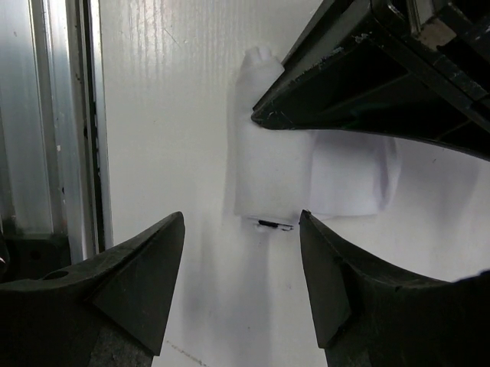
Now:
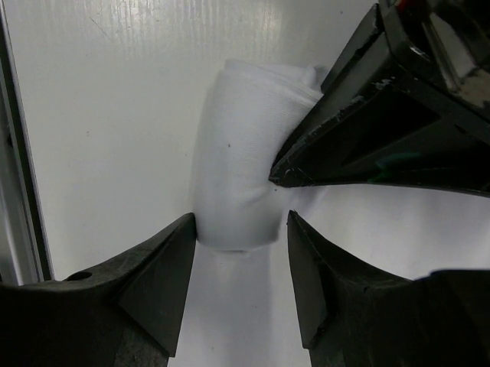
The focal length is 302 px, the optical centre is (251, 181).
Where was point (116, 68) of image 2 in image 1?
[182, 69]
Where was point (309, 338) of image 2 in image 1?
on the gripper
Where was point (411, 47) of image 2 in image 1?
moved
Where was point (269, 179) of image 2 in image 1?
moved
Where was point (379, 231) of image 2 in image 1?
[402, 217]
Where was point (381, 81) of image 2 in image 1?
moved
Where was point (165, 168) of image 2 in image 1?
[216, 154]
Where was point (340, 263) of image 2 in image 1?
on the gripper
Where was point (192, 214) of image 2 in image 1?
on the gripper
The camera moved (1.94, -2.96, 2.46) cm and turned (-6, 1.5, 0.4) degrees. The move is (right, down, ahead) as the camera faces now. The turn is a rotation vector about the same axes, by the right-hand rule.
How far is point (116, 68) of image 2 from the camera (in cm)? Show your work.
In image 1: (182, 69)
Lens distortion: small
Corrected for the turn = (182, 69) rotated by (6, -1.5, -0.4) degrees = (169, 31)
Disparity in x = 169 - 116 = 53 px
Pixels from centre = 169 - 251 = -82 px
Depth = (focal length × move right - pixels from centre × move ahead) / disparity = (302 × 1.94 - (-82) × 2.46) / 53 = (585.88 - (-201.72)) / 53 = 787.6 / 53 = 14.9 cm
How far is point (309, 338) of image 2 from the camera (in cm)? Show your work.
In image 1: it moves with the camera, so can't triangulate
Depth ≈ 9.0 cm
